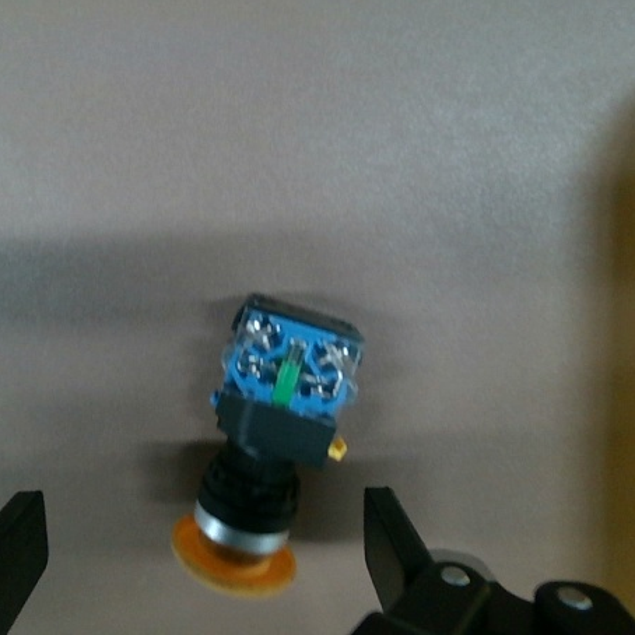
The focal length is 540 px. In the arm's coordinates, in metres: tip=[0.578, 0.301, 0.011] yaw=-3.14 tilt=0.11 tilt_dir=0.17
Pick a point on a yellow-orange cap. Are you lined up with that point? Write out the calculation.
Yellow-orange cap: at (227, 565)
Spot straight below the gripper: (205, 498)
Error right in the picture ~ 0.008 m
Error up in the picture ~ -0.013 m
Picture right, in the arm's axes = (cos(yaw), sin(yaw)) = (cos(-3.14), sin(-3.14)) = (-1.000, -0.002)
Picture up, in the arm's axes = (-sin(yaw), cos(yaw)) = (0.002, -1.000)
Move = error right * picture right + error up * picture up = 0.008 * (-1.000, -0.002) + (-0.013) * (0.002, -1.000) = (-0.008, 0.013) m
Target = tip + move = (0.578, 0.301) + (-0.008, 0.013) = (0.570, 0.314) m
Length of the move = sqrt((-0.008)**2 + 0.013**2) = 0.015 m
Lined up (within 0.02 m)? 0.015 < 0.02, so yes
